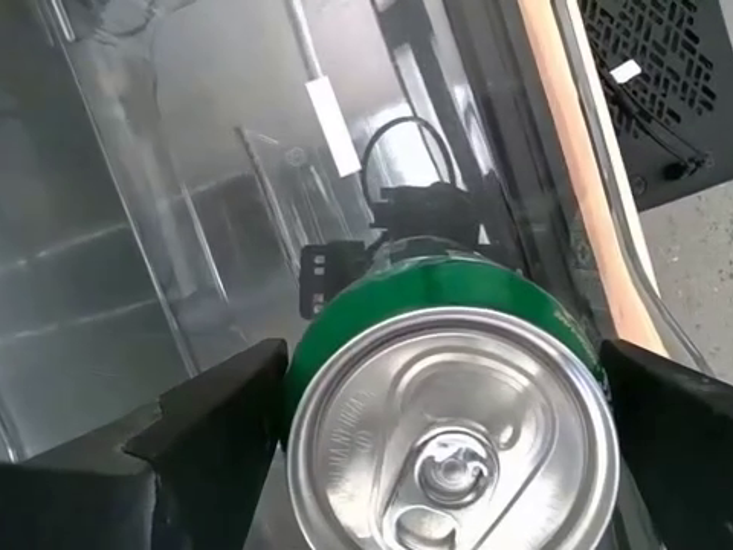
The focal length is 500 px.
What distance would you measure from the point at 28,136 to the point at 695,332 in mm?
1151

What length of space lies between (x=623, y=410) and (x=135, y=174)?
20.0 centimetres

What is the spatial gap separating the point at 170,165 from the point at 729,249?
3.701ft

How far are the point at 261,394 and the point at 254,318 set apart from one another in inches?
4.84

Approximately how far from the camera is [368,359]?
0.272 feet

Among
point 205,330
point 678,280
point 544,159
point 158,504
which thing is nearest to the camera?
point 158,504

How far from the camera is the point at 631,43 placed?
0.434 metres

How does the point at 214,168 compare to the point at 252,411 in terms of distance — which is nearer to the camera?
the point at 252,411

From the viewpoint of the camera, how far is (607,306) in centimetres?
18.2

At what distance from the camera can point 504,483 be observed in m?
0.082

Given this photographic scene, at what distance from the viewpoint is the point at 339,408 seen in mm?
84

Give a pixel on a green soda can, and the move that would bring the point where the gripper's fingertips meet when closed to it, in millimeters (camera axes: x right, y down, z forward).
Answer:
(451, 413), offset (-2, 4, -26)

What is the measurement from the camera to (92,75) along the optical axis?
0.208m

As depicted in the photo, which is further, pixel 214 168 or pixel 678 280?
pixel 678 280

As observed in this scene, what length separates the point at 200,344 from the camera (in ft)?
0.706

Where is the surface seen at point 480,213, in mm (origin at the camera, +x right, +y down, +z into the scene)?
(46, -25, 199)

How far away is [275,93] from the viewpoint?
0.202 metres

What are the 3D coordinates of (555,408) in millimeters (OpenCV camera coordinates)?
(32, 22, 81)
